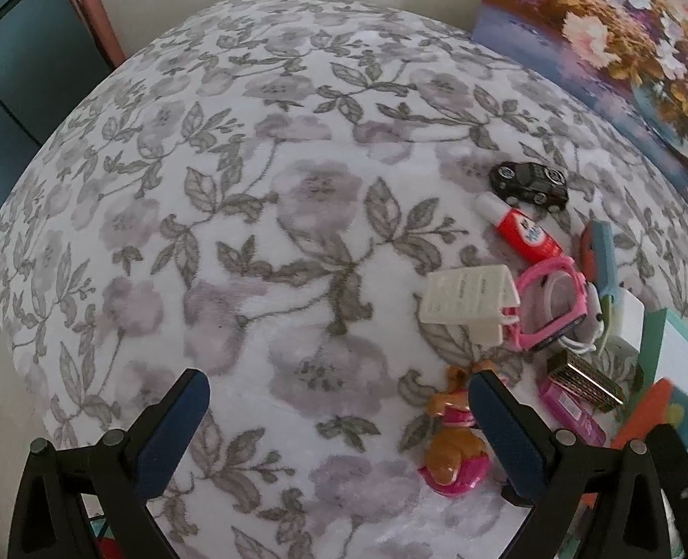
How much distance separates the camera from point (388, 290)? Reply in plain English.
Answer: Measured from the camera, point (388, 290) is 19.4 centimetres away.
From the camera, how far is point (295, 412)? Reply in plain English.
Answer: In camera coordinates, point (295, 412) has a depth of 17.0 centimetres.
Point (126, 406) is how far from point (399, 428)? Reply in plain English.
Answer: Going straight from point (399, 428) to point (126, 406) covers 19.1 centimetres.
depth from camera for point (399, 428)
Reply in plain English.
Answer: Point (399, 428) is at a depth of 16.6 centimetres.
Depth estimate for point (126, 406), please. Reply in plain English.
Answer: Relative to the camera, point (126, 406) sits at a depth of 16.6 centimetres.
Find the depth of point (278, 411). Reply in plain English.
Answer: Seen from the camera, point (278, 411) lies at a depth of 17.0 centimetres.
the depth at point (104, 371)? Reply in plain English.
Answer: Judging by eye, point (104, 371) is 17.4 centimetres from the camera.
